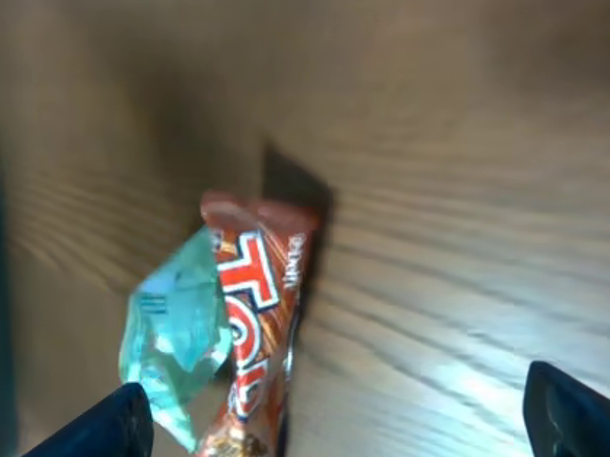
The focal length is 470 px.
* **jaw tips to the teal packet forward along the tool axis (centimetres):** 11
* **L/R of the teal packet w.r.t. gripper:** left
